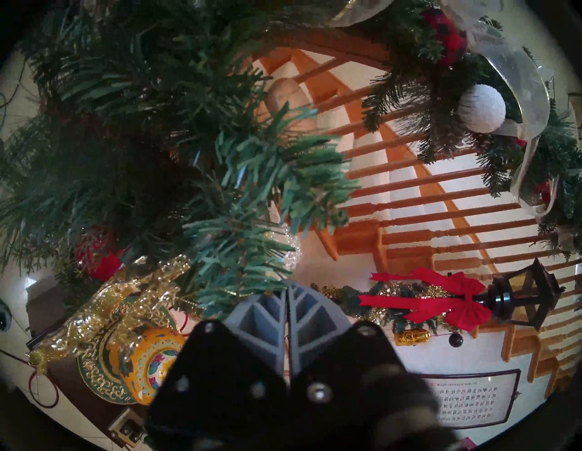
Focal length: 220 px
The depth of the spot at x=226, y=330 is 7.7cm.
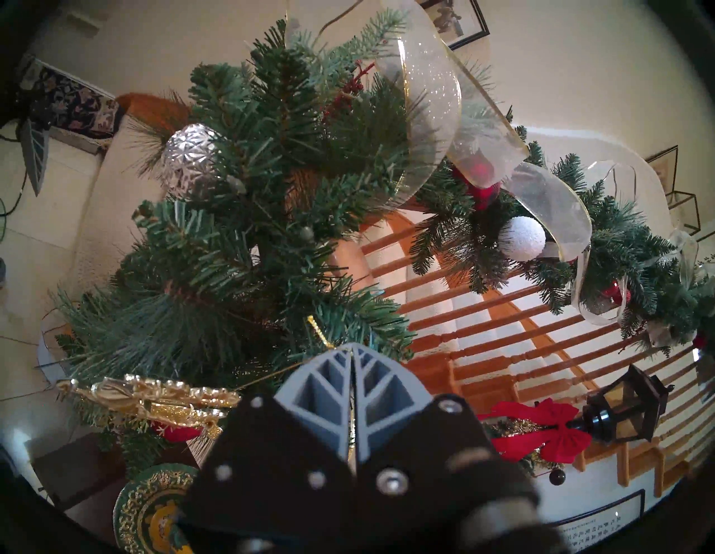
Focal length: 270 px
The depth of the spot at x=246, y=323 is 22.0cm.
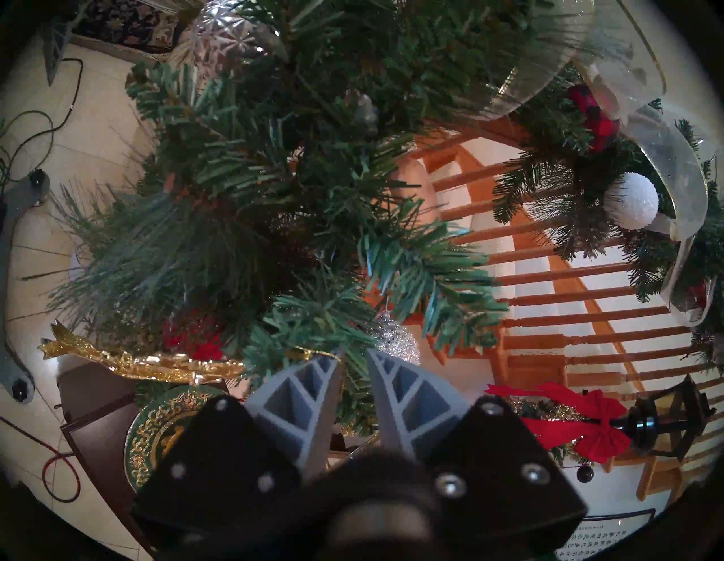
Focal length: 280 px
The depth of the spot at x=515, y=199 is 32.4cm.
